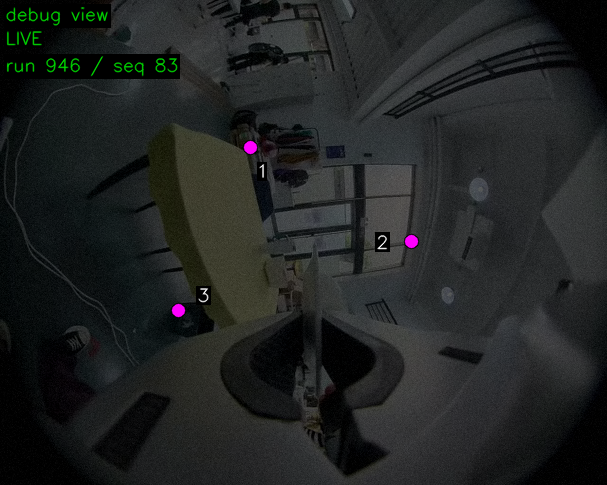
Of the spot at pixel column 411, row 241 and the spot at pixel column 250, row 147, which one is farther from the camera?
spot at pixel column 411, row 241
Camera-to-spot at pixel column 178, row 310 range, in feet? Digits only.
2.6
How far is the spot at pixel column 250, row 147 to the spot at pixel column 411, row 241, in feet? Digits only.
17.3
